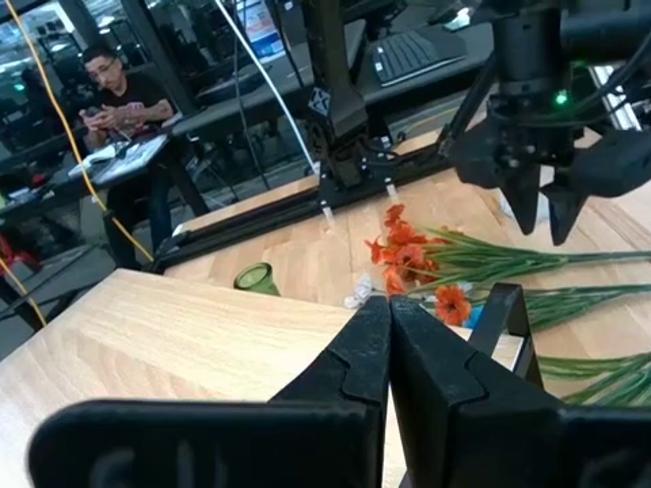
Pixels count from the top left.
The range from the camera to the spot at pixel x=558, y=202 is 377mm.
The camera sees the spot at pixel x=185, y=239 at a depth of 827mm.
The range from the camera to the spot at pixel x=446, y=418 is 62mm.
